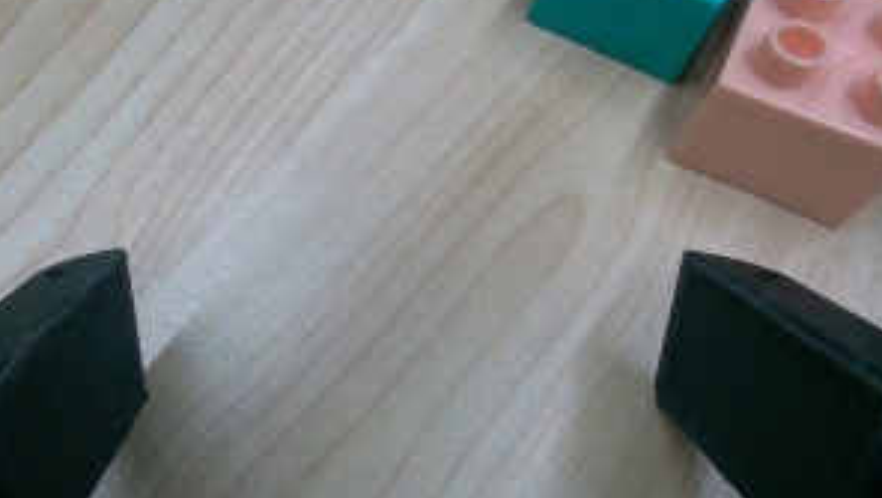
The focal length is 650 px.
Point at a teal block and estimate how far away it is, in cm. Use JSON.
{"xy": [636, 7], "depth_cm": 11.8}
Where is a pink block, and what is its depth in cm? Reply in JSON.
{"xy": [808, 126], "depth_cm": 10.2}
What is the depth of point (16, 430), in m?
0.064
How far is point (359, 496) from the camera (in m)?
0.095
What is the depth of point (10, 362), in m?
0.064
